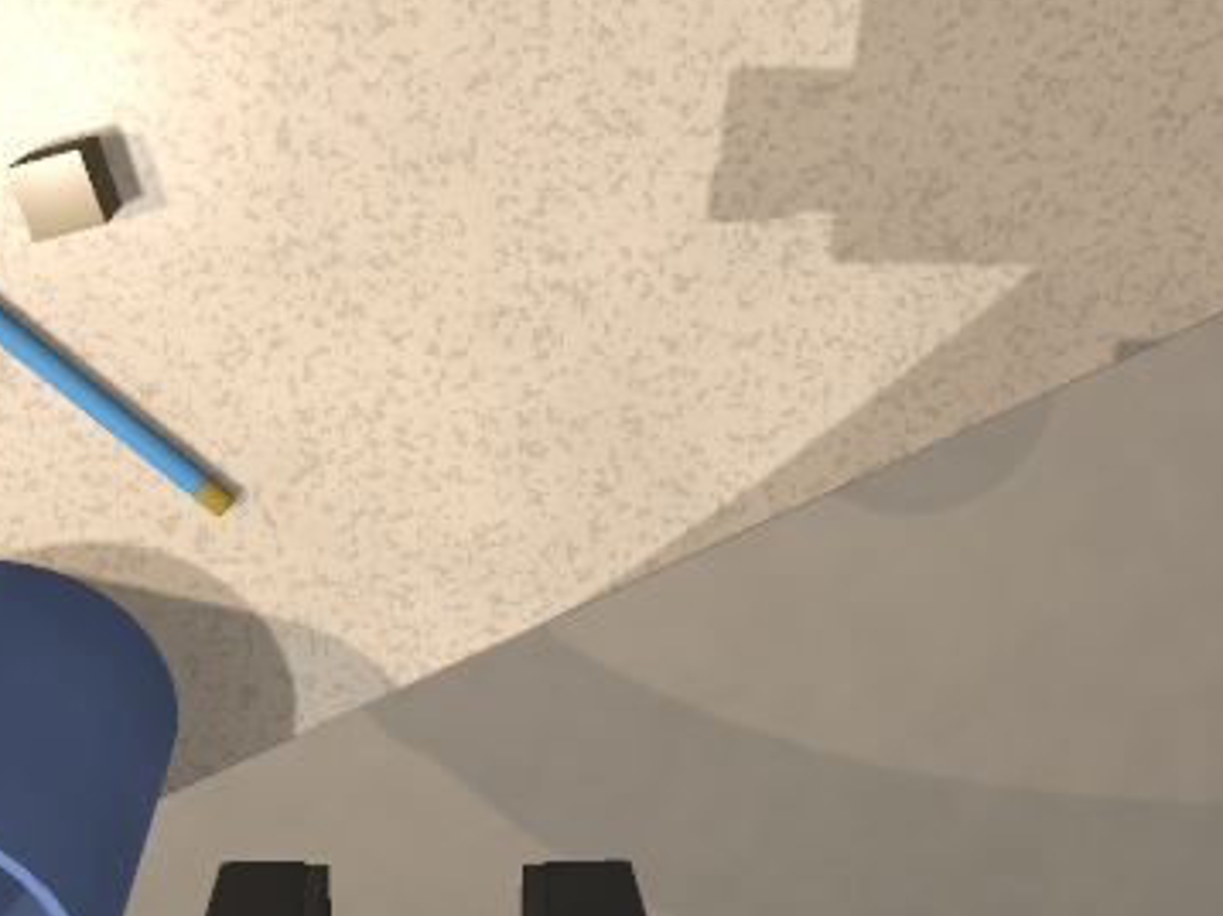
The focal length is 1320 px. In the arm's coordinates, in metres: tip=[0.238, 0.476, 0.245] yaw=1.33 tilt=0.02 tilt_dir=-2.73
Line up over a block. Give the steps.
Block: at (63, 189)
Spot straight below the gripper: (434, 311)
Offset right in the picture ~ -0.079 m
Offset up in the picture ~ 0.032 m
Picture right, in the arm's axes = (cos(yaw), sin(yaw)) = (cos(1.33), sin(1.33)) = (0.238, 0.971)
Picture up, in the arm's axes = (-sin(yaw), cos(yaw)) = (-0.971, 0.238)
Move = offset right * picture right + offset up * picture up = -0.079 * (0.238, 0.971) + 0.032 * (-0.971, 0.238) = (-0.050, -0.069) m
New position = tip + move = (0.238, 0.476) + (-0.050, -0.069) = (0.188, 0.407) m
Length of the move = sqrt((-0.050)**2 + (-0.069)**2) = 0.085 m
Lined up before the move (within 0.02 m)? 0.085 >= 0.02, so no
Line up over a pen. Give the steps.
Pen: at (76, 384)
Spot straight below the gripper: (434, 311)
Offset right in the picture ~ -0.084 m
Offset up in the picture ~ -0.017 m
Picture right, in the arm's axes = (cos(yaw), sin(yaw)) = (cos(1.33), sin(1.33)) = (0.238, 0.971)
Picture up, in the arm's axes = (-sin(yaw), cos(yaw)) = (-0.971, 0.238)
Move = offset right * picture right + offset up * picture up = -0.084 * (0.238, 0.971) + (-0.017) * (-0.971, 0.238) = (-0.003, -0.086) m
New position = tip + move = (0.238, 0.476) + (-0.003, -0.086) = (0.235, 0.390) m
Length of the move = sqrt((-0.003)**2 + (-0.086)**2) = 0.086 m
Lined up before the move (within 0.02 m)? 0.086 >= 0.02, so no
